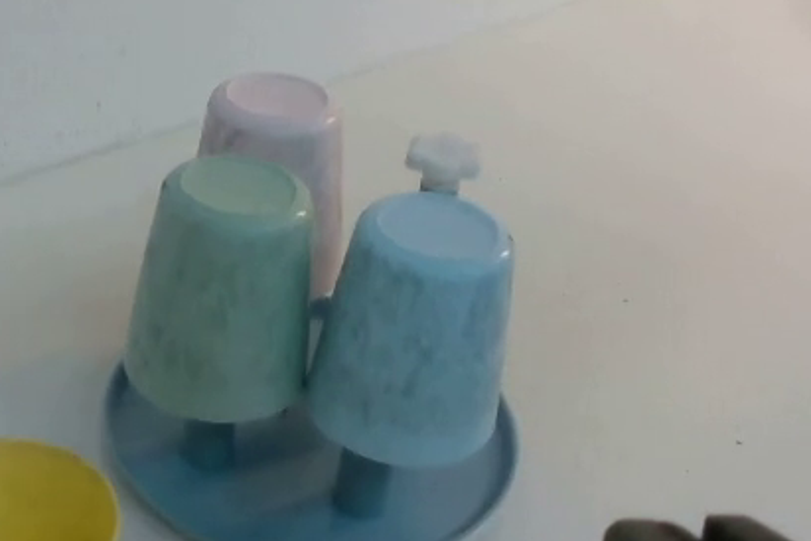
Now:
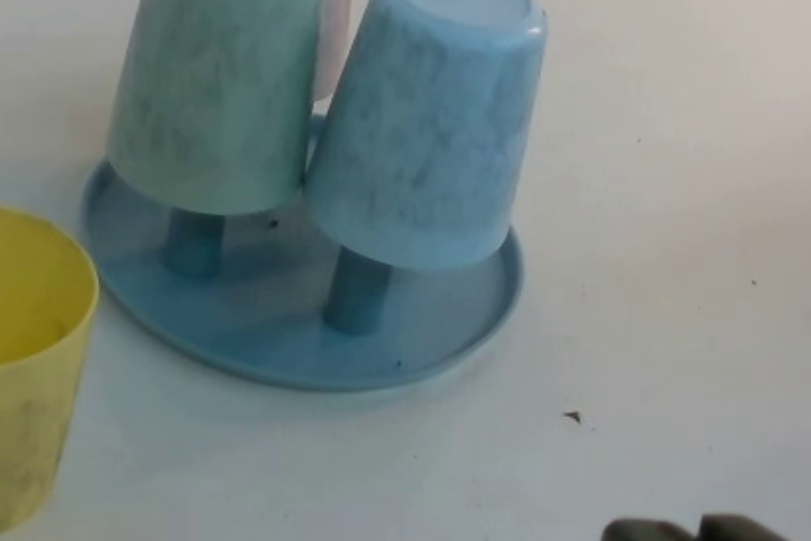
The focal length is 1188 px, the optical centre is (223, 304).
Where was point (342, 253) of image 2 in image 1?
[344, 450]
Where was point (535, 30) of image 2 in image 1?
[504, 254]
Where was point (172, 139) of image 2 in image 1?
[183, 358]
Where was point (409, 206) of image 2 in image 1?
[400, 414]
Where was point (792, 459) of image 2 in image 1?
out of view
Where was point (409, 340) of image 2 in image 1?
[412, 522]
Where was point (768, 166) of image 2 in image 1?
[750, 320]
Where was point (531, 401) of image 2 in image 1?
out of view
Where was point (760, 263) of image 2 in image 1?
[744, 422]
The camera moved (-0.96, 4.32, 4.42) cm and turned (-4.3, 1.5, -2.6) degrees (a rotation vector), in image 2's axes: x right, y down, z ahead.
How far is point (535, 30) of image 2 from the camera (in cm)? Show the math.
In image 1: (504, 254)
Lens distortion: small
Corrected for the turn = (504, 254) rotated by (4.3, -1.5, 2.6) degrees = (477, 177)
Disparity in y = 177 − 30 = 147 px
Pixels from centre = 177 − 304 = -127 px
Depth = (focal length × move down − pixels from centre × move ahead) ÷ disparity = (1188 × 4.32 − (-127) × 4.42) ÷ 147 = (5132.16 − (-561.34)) ÷ 147 = 5693.5 ÷ 147 = 38.7 cm
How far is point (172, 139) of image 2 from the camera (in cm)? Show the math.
In image 1: (183, 358)
Lens distortion: small
Corrected for the turn = (183, 358) rotated by (4.3, -1.5, 2.6) degrees = (151, 266)
Disparity in y = 266 − 139 = 127 px
Pixels from centre = 266 − 304 = -38 px
Depth = (focal length × move down − pixels from centre × move ahead) ÷ disparity = (1188 × 4.32 − (-38) × 4.42) ÷ 127 = (5132.16 − (-167.96)) ÷ 127 = 5300.12 ÷ 127 = 41.7 cm
